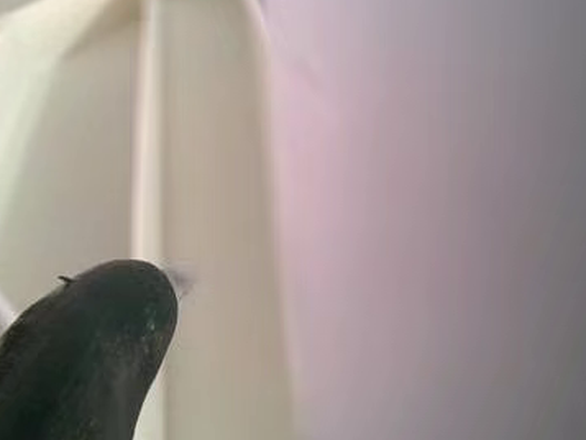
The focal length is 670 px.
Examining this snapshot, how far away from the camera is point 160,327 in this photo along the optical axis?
0.09 meters

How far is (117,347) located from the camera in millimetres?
80

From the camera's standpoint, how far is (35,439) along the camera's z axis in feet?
0.21

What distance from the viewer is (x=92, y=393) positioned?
0.07 meters

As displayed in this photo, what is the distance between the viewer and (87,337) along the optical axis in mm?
75

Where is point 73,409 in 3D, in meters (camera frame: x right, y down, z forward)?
(-0.023, 0.020, 0.070)

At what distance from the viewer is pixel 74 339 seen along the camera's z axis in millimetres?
73

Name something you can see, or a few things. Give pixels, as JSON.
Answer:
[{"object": "leg", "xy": [545, 232]}]

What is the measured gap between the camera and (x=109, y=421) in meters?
0.08

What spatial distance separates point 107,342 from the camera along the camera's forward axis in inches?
3.09
